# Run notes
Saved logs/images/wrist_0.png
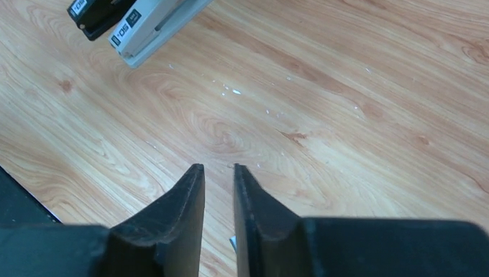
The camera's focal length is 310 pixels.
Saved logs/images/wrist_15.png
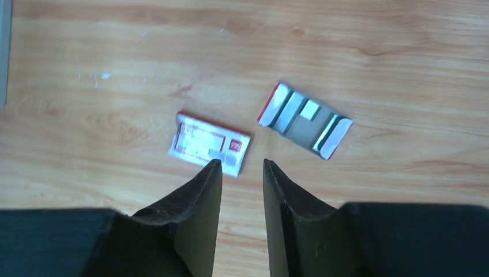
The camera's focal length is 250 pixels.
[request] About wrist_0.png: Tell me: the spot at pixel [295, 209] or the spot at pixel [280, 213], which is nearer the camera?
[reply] spot at pixel [280, 213]
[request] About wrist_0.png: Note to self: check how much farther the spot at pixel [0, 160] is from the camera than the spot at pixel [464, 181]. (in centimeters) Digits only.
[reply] 4.8
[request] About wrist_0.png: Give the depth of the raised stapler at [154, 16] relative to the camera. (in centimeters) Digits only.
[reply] 30.2
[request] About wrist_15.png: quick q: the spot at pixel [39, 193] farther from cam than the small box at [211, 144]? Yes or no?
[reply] yes
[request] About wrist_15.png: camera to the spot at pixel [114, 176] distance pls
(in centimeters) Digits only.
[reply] 24.8
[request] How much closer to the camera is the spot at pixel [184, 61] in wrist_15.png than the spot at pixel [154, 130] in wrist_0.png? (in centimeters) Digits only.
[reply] 9.8
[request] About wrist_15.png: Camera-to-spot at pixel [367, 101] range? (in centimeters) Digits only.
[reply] 20.4
